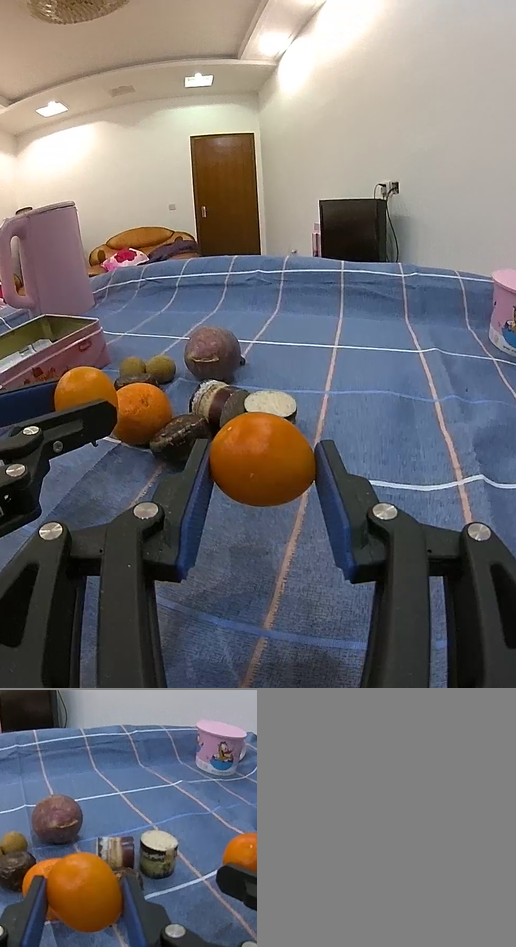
Depth of the purple passion fruit at [57, 818] from the viewer?
Options: 13.5cm | 22.6cm
22.6cm
What's the depth to the point at [207, 902]?
Options: 19.1cm | 34.3cm | 110.2cm | 61.4cm
19.1cm
Judging by depth only, is the point at [226, 715] nearer to the viewer than the point at [9, 817]?
Options: No | Yes
No
For my depth test, please say which of the point at [197, 916] and the point at [183, 854] is the farther object.
Options: the point at [183, 854] | the point at [197, 916]
the point at [183, 854]
How much distance separates the camera from the point at [119, 774]?
Options: 21.0cm | 42.1cm
42.1cm
